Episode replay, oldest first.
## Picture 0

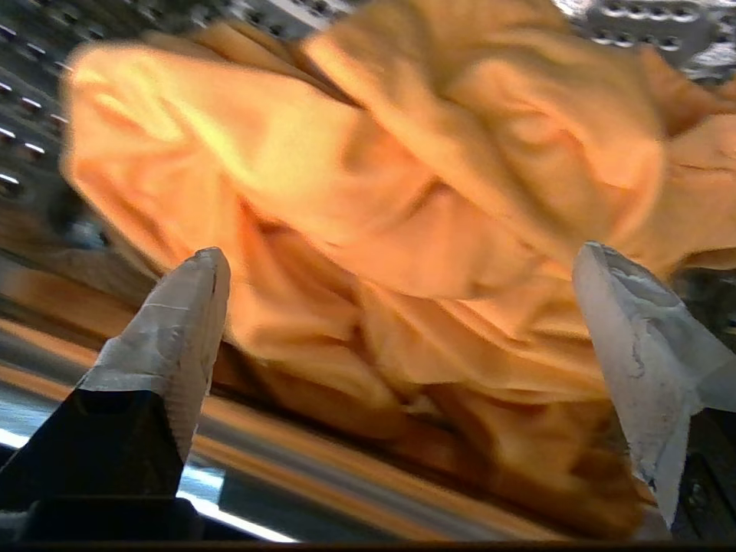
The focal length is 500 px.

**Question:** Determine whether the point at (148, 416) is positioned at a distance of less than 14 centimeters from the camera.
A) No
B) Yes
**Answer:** B

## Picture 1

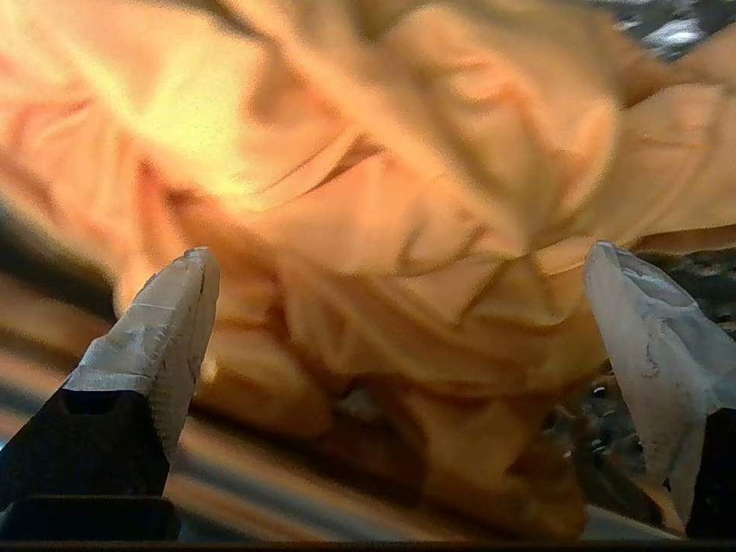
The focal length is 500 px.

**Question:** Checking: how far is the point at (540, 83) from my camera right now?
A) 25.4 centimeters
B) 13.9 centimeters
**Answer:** B

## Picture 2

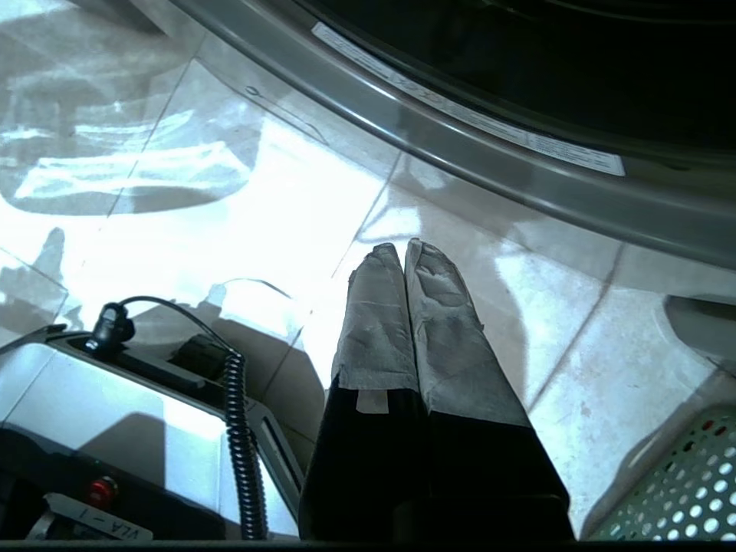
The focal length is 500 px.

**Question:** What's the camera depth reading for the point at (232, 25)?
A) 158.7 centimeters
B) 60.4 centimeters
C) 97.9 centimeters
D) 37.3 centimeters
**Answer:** D

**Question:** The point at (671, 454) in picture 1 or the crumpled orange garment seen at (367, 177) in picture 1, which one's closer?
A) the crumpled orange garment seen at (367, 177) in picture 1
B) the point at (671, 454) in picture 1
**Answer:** B

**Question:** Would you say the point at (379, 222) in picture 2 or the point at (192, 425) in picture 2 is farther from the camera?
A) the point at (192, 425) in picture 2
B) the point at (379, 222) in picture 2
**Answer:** B

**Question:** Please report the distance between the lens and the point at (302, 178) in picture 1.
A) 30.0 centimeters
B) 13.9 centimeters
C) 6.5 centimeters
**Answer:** B

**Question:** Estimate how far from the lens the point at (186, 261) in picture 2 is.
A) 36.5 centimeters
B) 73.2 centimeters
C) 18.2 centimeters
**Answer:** B

